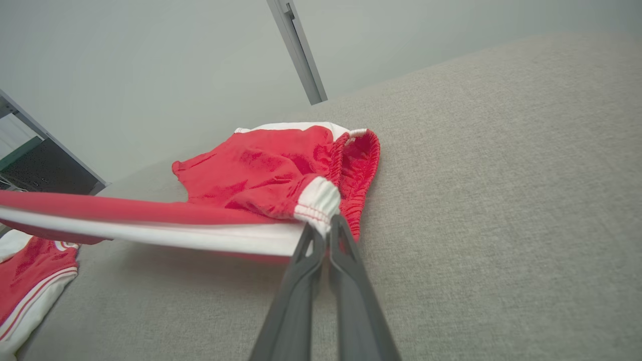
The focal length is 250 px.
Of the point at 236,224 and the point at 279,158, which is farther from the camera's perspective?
the point at 279,158

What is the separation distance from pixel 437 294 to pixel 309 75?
2.324 ft

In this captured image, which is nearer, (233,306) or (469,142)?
(233,306)

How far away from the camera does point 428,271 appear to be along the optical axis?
150mm

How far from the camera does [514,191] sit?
16.8cm

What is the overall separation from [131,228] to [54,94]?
105.7 cm

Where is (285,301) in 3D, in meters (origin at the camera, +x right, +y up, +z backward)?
(-0.009, -0.027, -0.066)

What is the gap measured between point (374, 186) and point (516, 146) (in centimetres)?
11.7

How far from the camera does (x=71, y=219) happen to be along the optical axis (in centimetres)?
14.6

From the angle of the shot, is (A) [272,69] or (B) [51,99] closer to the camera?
(A) [272,69]

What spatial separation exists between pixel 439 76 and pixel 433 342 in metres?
0.335

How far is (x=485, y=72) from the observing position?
300mm

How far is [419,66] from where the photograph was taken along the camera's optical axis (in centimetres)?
65.0

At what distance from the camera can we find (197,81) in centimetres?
73.1

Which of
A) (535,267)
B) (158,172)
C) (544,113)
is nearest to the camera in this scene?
(535,267)

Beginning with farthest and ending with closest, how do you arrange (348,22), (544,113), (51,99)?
(51,99) > (348,22) > (544,113)

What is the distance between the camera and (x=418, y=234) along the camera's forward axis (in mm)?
169

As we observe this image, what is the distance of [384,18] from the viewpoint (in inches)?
22.97

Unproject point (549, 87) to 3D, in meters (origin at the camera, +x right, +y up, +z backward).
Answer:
(0.229, 0.113, -0.236)

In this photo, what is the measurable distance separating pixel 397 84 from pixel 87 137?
1106 millimetres

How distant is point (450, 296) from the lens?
5.39 inches

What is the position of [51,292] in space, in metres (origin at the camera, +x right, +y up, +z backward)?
(-0.315, -0.107, -0.274)

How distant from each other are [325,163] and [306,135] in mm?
58
